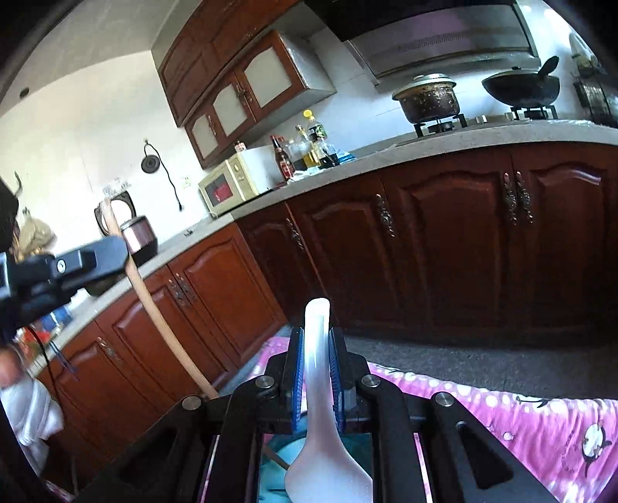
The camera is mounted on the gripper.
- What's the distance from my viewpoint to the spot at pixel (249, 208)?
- 104.9 cm
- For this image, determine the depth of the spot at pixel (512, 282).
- 54.8 cm
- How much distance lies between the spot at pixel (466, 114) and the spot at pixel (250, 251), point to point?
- 128.6 cm
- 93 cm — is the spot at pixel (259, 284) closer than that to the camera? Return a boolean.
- false
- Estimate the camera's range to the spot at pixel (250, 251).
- 122.9 cm
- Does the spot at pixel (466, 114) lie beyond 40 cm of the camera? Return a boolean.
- true
